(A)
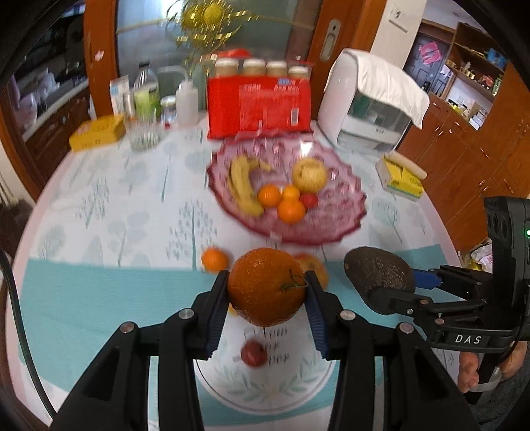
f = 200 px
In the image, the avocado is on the right.
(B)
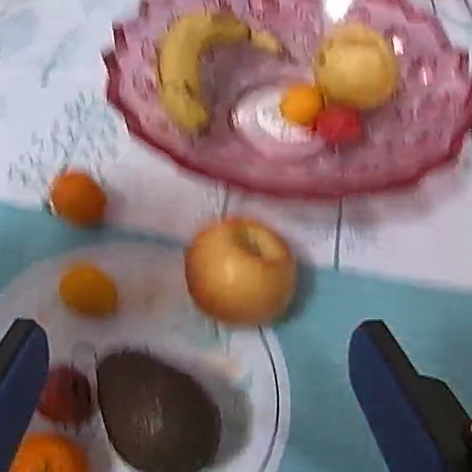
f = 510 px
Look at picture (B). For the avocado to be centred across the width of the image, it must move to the right.
